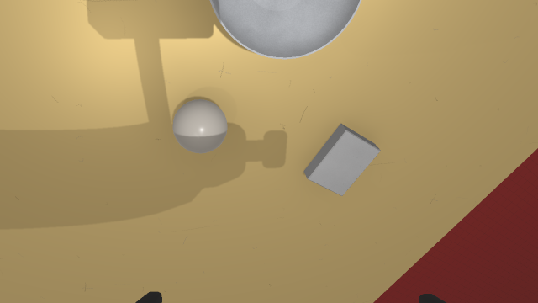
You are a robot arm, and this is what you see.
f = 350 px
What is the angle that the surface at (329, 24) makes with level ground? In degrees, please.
62

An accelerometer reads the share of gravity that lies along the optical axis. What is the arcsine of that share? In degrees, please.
59

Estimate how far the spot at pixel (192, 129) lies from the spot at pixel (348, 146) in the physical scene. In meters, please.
0.13

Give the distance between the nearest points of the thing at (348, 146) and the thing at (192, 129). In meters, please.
0.09

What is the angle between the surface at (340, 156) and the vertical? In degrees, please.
90

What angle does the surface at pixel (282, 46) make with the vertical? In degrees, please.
29

